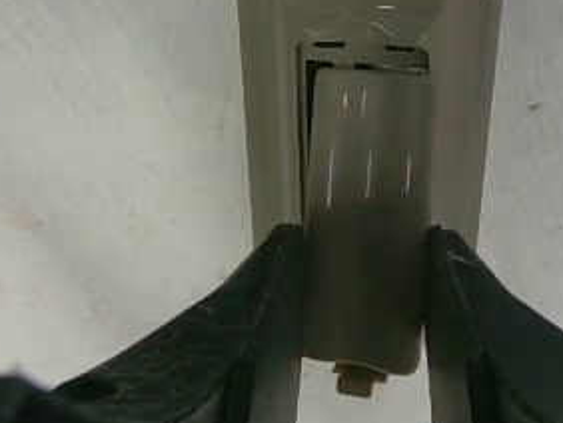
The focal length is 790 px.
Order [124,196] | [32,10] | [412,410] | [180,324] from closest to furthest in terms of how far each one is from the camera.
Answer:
[180,324] < [32,10] < [124,196] < [412,410]

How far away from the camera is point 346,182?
14.1 cm

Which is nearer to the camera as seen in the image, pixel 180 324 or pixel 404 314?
pixel 180 324

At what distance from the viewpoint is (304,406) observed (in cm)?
22.7

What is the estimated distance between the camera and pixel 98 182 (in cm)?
19.5

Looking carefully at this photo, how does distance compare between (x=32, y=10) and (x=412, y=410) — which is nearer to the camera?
(x=32, y=10)

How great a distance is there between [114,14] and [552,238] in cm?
10.9

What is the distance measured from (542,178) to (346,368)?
0.061 meters

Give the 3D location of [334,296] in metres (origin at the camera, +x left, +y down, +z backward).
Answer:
(-0.010, 0.015, -0.145)

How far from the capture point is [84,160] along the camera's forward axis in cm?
19.2

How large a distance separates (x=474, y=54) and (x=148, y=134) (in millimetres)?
79

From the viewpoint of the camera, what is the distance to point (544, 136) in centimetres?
16.4

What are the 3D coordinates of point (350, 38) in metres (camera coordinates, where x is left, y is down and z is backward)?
(-0.012, -0.031, -0.137)

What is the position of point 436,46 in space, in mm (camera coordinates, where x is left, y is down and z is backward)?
(-28, -29, -136)

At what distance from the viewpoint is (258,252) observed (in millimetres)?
129

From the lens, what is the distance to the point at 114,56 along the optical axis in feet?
0.572

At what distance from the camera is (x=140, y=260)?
0.679 feet

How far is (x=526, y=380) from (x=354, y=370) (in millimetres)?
76

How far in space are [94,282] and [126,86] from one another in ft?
0.198

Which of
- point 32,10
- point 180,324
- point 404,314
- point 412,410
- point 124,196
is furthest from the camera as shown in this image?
point 412,410

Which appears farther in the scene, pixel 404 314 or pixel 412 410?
pixel 412 410

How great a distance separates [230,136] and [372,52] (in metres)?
0.052

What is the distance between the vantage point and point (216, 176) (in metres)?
0.187
